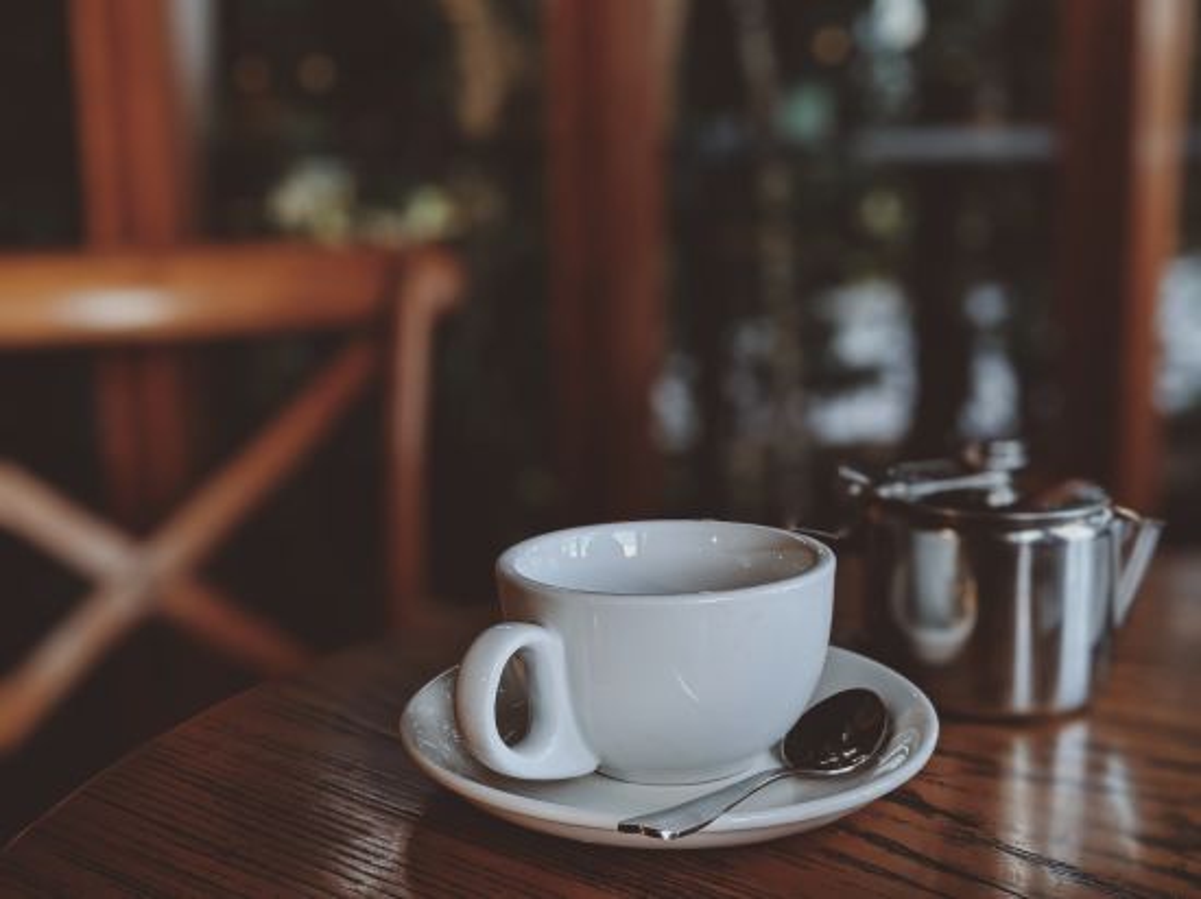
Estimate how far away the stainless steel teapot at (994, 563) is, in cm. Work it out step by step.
Edge pixels: (827, 535), (1161, 535)
True size ~ 15.7 cm
Size in pixels = 1161 - 827 = 334 px
Focal length ~ 1320 px
Distance from the camera = focal length * true size / size in pixels = 1320 * 15.7 / 334 = 62.0 cm
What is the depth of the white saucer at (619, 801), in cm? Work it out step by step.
Edge pixels: (412, 761), (938, 730)
True size ~ 19.5 cm
Size in pixels = sqrt((938 - 412)**2 + (761 - 730)**2) = 527 px
Distance from the camera = focal length * true size / size in pixels = 1320 * 19.5 / 527 = 48.8 cm
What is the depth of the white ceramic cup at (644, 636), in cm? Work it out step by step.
Edge pixels: (465, 652), (828, 650)
True size ~ 13.1 cm
Size in pixels = sqrt((828 - 465)**2 + (652 - 650)**2) = 363 px
Distance from the camera = focal length * true size / size in pixels = 1320 * 13.1 / 363 = 47.6 cm
